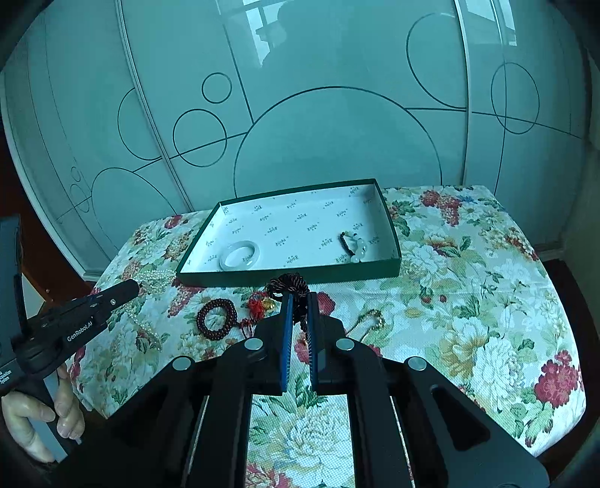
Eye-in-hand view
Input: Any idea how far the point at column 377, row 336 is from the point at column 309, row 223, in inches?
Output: ~9.1 in
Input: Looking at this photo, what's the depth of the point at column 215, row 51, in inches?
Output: The depth is 12.7 in.
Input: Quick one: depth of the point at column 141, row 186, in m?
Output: Estimated at 0.567 m.
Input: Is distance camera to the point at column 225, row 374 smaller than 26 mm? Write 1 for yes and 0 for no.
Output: 0
